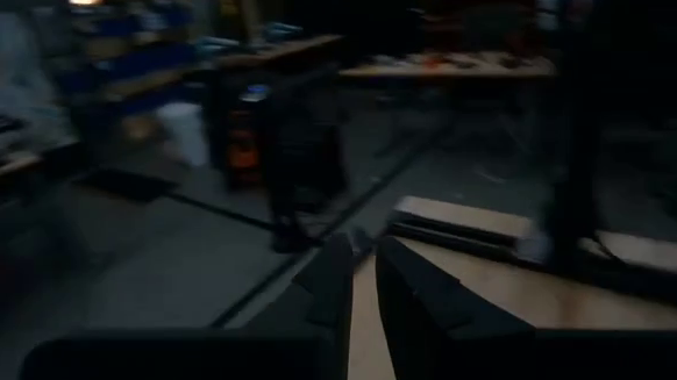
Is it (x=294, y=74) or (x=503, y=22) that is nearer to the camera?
(x=503, y=22)

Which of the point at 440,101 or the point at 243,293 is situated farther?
the point at 440,101

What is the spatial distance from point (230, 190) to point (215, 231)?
694 millimetres

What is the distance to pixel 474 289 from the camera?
71.9cm

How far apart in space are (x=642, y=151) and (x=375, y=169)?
1.978 metres

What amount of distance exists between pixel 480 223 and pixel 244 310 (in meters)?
1.498

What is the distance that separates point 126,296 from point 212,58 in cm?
268.8

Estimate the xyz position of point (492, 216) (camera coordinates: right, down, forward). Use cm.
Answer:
(37.3, 6.5, 91.4)

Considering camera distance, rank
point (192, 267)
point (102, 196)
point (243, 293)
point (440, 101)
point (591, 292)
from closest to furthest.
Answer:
1. point (591, 292)
2. point (243, 293)
3. point (192, 267)
4. point (102, 196)
5. point (440, 101)

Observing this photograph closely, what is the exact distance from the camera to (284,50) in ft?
12.918

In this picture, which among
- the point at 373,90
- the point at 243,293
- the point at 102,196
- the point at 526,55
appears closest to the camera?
the point at 243,293

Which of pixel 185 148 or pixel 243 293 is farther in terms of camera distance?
pixel 185 148

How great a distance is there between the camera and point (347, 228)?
2556 millimetres

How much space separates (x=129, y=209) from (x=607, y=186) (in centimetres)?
374.8

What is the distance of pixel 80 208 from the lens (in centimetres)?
348.7

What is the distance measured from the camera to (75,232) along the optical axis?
248.9cm

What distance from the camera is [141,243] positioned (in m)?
2.780

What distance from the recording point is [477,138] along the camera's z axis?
3.584 metres

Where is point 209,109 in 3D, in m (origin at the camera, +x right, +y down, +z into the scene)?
(-1.314, -0.819, 3.824)

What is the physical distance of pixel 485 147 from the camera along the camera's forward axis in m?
3.389

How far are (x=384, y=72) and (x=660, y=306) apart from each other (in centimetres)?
287.3

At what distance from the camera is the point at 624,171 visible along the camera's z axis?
2.603 meters

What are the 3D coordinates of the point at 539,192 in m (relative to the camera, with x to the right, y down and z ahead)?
(1.381, 0.017, 2.596)
